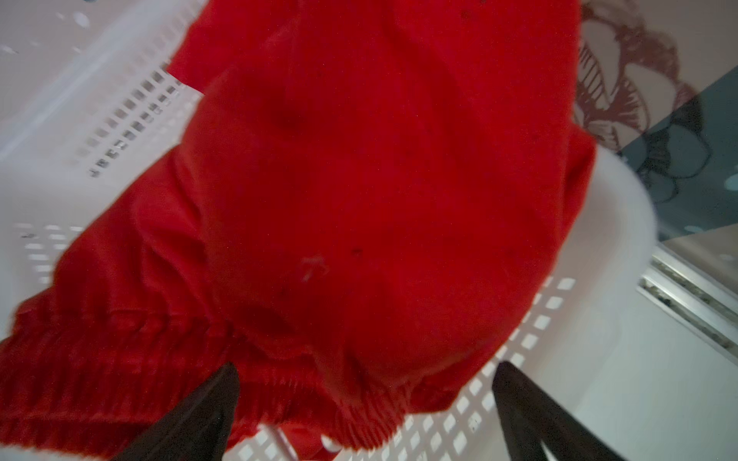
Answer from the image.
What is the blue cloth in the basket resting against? The cloth is red, not blue; it rests against the white basket.
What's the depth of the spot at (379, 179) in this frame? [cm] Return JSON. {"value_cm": 11.1}
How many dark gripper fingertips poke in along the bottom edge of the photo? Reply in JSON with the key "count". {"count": 2}
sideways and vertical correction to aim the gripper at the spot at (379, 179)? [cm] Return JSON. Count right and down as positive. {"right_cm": 0.7, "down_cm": -5.4}
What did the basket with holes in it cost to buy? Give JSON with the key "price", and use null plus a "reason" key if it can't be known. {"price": null, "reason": "A photo can't show what the basket cost."}
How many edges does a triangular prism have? Nine edges
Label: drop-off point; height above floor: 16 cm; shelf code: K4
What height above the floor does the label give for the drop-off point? 16 cm
